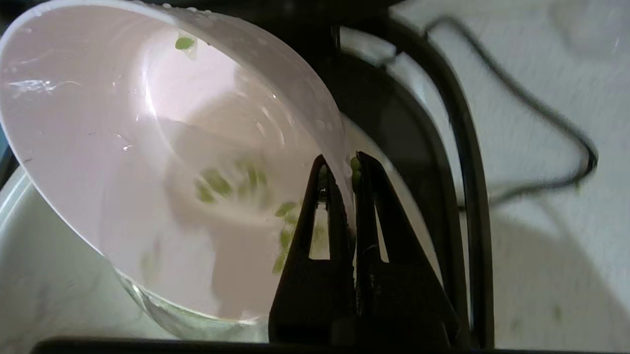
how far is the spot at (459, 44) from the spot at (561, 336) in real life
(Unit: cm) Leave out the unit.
27.9

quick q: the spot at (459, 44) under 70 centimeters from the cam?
yes

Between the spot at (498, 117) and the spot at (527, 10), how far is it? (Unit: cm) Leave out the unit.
11.1

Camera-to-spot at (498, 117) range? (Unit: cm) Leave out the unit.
30.9

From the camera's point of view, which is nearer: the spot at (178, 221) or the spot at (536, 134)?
spot at (178, 221)

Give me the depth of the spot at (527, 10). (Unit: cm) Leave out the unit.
31.5

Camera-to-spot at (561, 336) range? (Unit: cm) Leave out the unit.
27.3

